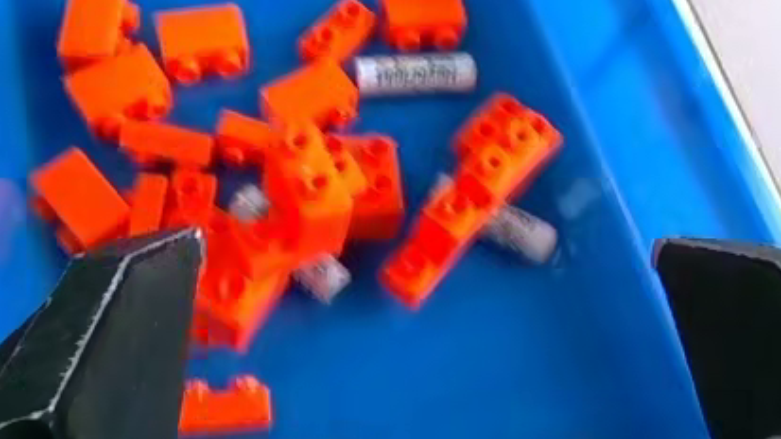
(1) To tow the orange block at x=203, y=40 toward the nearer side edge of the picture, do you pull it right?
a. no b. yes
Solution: a. no
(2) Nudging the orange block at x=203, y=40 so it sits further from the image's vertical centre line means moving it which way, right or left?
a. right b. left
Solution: b. left
